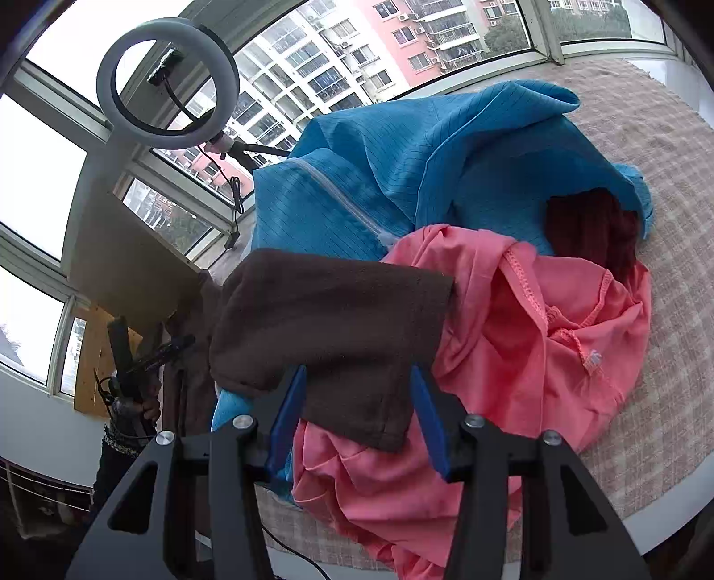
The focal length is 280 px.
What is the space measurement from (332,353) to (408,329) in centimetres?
4.6

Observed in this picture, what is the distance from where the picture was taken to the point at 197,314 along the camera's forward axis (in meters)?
0.585

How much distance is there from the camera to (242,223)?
2.133ft

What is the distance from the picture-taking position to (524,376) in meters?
0.131

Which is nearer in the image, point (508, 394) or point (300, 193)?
point (508, 394)

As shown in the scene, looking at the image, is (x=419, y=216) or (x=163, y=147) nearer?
(x=419, y=216)

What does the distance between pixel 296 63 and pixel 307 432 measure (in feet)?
1.963

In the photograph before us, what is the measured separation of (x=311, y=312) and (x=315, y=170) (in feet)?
0.395

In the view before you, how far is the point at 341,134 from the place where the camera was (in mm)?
213

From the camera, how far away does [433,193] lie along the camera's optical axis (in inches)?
7.09

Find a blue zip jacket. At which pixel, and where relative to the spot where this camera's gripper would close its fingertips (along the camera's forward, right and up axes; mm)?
(424, 169), offset (46, 47, 125)

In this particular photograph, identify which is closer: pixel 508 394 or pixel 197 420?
pixel 508 394

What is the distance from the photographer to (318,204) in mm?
213

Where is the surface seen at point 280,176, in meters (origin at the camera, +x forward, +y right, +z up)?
(0.211, -0.064, 0.101)

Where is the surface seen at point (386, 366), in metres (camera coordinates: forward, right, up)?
(0.143, 0.016, -0.037)

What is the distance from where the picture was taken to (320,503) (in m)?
0.172

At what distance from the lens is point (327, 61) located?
38.6cm

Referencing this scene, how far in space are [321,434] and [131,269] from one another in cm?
76.2

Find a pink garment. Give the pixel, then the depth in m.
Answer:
(512,335), 0.139 m

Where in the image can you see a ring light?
[167,82]
